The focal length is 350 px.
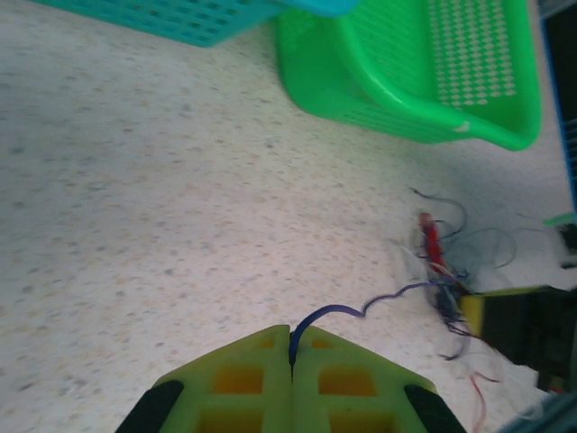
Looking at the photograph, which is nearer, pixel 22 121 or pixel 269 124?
pixel 22 121

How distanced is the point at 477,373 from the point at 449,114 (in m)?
0.291

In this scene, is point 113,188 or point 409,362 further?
point 409,362

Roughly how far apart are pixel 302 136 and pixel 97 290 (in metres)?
0.178

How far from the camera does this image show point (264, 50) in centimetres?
26.9

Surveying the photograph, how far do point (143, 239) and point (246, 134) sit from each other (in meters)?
0.101

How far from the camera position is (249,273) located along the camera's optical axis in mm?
233

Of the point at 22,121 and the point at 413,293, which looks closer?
the point at 22,121

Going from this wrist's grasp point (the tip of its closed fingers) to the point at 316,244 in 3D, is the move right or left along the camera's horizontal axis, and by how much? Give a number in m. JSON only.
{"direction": "right", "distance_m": 0.021}

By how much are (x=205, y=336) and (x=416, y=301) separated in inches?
8.16

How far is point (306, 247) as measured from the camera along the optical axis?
0.263 meters

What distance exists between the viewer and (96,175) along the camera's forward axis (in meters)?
0.189

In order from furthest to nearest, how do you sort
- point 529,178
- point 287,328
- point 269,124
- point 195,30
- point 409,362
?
point 529,178, point 409,362, point 269,124, point 195,30, point 287,328

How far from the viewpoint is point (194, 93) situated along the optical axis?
9.05 inches

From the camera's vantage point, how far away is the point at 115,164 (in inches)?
7.69

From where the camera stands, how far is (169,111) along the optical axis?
0.218m

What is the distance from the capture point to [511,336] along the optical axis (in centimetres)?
28.1

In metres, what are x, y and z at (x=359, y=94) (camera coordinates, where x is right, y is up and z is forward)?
(0.044, 0.075, 0.216)

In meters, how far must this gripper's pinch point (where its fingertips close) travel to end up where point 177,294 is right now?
0.129

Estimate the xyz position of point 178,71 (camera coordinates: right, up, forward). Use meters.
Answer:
(-0.071, 0.093, 0.225)

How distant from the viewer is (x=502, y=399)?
389mm

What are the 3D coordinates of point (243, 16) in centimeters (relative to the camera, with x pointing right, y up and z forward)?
(-2.3, 10.4, 18.2)

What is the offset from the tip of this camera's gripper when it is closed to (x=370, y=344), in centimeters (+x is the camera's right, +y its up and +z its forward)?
(6.5, -7.0, 19.3)

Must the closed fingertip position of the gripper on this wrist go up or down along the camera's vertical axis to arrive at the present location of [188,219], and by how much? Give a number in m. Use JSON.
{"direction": "up", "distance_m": 0.032}

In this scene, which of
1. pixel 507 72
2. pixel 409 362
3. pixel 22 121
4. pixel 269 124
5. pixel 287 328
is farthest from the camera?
pixel 507 72

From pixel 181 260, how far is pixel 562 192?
0.672 metres

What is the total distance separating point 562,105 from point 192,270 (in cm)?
81.0
